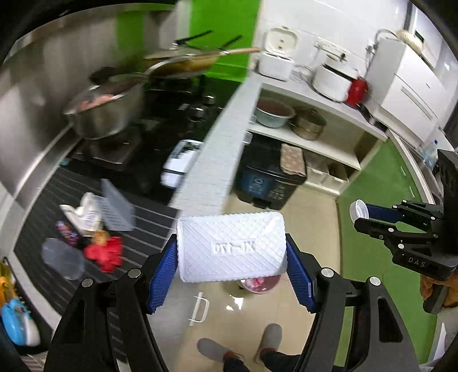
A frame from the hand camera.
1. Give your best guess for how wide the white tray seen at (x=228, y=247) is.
4.0 cm.
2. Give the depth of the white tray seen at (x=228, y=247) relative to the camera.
10.0 cm.
